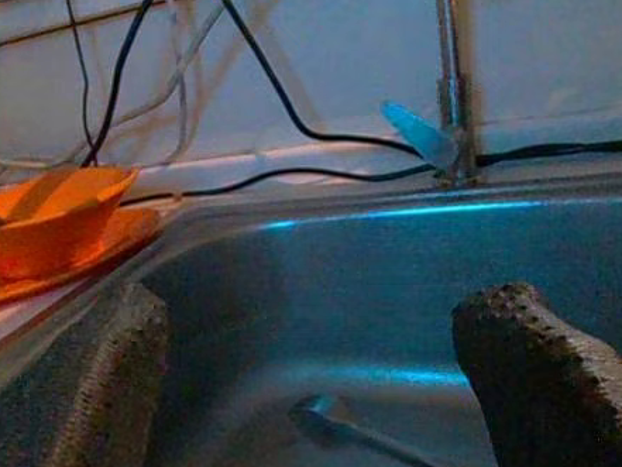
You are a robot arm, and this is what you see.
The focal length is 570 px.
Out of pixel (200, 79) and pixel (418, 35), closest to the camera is pixel (418, 35).
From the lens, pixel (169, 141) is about 63.4 cm away.
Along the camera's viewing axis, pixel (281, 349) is 53.7 cm out.
